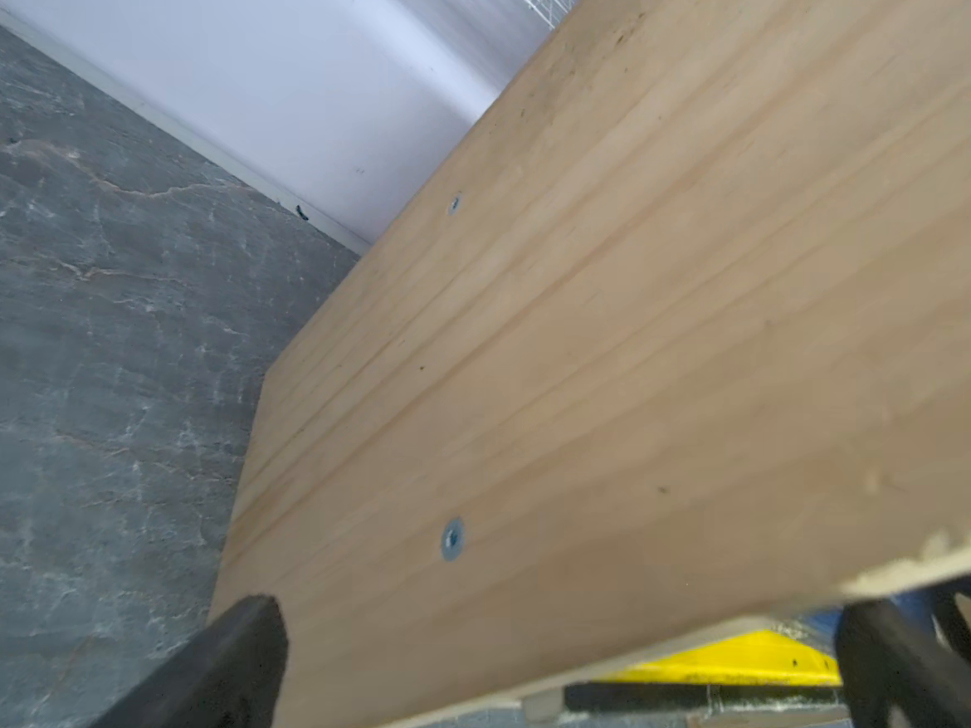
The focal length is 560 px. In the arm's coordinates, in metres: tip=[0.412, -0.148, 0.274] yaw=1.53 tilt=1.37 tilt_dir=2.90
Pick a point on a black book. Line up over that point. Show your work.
Black book: pixel (638, 697)
Going straight down, the gripper lands: below the image
Offset right in the image ≈ 0.060 m
Offset up in the image ≈ 0.006 m
Image right, in the arm's axes = (cos(yaw), sin(yaw)) = (cos(1.53), sin(1.53)) = (0.041, 0.999)
Image up, in the arm's axes = (-sin(yaw), cos(yaw)) = (-0.999, 0.041)
Move = offset right · image right + offset up · image up = 0.060 · (0.041, 0.999) + 0.006 · (-0.999, 0.041) = (-0.004, 0.060) m
New position = tip + move = (0.412, -0.148) + (-0.004, 0.060) = (0.408, -0.088) m
Length of the move = √((-0.004)² + 0.060²) = 0.060 m
Lined up to begin with (within 0.02 m)? 0.060 ≥ 0.02, so no
